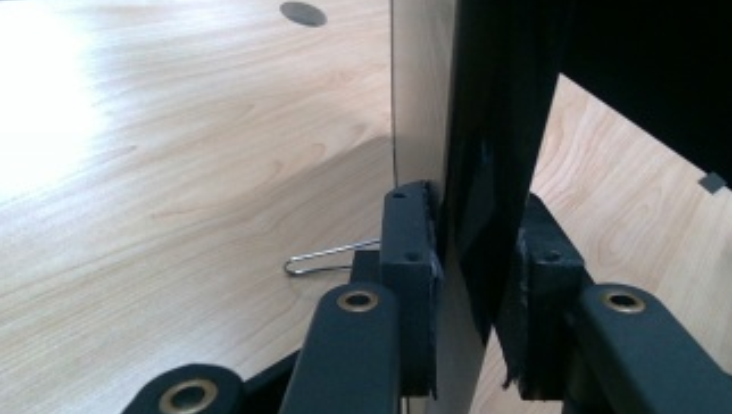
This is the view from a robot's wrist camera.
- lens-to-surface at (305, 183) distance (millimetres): 360
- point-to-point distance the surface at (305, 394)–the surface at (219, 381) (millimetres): 13
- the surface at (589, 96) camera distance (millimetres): 596
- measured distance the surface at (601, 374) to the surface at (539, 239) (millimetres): 26
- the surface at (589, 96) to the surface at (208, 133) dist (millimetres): 462
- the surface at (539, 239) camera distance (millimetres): 83
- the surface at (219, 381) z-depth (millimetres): 63
